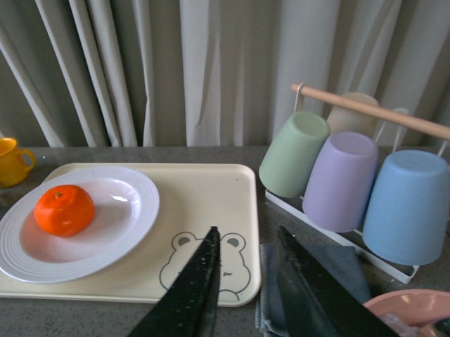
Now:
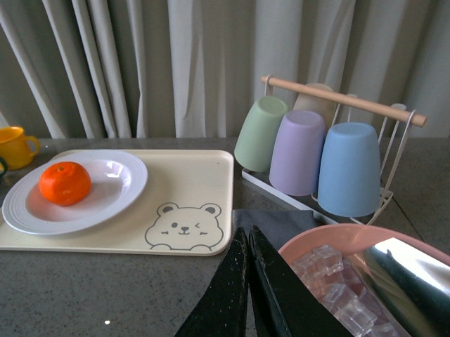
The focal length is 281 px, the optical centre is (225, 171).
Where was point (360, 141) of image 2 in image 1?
[431, 180]
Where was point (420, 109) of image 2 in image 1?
out of view
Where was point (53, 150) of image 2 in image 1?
[51, 161]
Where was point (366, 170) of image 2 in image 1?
[435, 214]
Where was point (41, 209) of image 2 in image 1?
[38, 244]
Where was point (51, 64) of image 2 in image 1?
[46, 65]
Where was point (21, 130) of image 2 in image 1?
[14, 142]
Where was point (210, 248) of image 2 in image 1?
[237, 294]
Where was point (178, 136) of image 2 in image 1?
[189, 145]
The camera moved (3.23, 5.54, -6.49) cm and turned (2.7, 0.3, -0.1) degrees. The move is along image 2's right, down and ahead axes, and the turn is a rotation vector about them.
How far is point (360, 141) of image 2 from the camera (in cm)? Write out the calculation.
Same point in image 1: (431, 180)
Lens distortion: small
With the camera's turn undone = (431, 180) rotated by (-2.7, -0.3, 0.1) degrees = (429, 194)
Shift in x = 429 - 360 = 69 px
Pixels from centre = 429 - 225 = 204 px
Depth = (focal length * move right - pixels from centre * move ahead) / shift = (281 * 3.23 - 204 * (-6.49)) / 69 = (907.63 - (-1323.96)) / 69 = 2231.59 / 69 = 32.3 cm
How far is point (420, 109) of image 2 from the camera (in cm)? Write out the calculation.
Same point in image 1: out of view, so can't triangulate
Depth ≈ 62.8 cm
